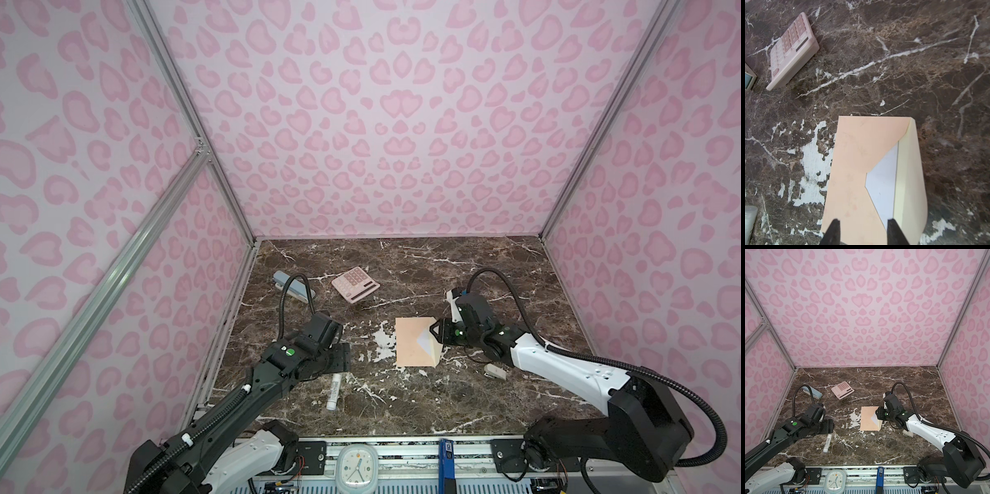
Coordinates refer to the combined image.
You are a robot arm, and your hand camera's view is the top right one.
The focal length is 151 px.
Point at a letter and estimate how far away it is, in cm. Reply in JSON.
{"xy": [883, 181], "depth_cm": 18.8}
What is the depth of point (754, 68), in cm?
40.1
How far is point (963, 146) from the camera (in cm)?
15.7
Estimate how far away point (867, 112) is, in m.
0.218
